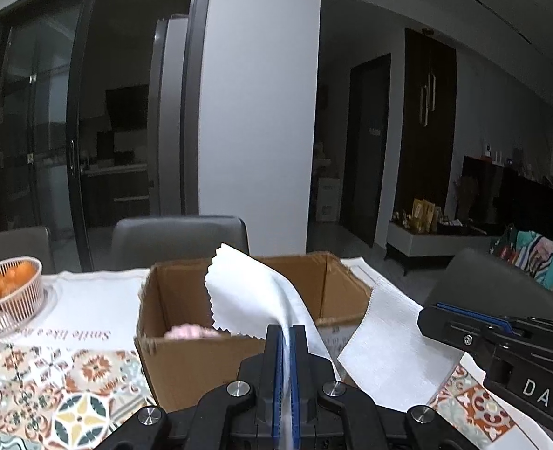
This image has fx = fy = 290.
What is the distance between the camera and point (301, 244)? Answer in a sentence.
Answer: Point (301, 244) appears at a camera distance of 5.3 feet.
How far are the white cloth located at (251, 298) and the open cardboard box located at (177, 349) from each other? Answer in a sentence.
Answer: The vector from the white cloth located at (251, 298) to the open cardboard box located at (177, 349) has a length of 0.4 feet.
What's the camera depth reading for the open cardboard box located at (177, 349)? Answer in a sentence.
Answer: From the look of it, the open cardboard box located at (177, 349) is 0.7 feet from the camera.
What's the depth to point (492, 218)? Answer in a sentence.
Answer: The z-distance from the camera to point (492, 218) is 8.5 feet.
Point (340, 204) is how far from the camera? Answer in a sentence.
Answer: The camera depth at point (340, 204) is 12.2 feet.
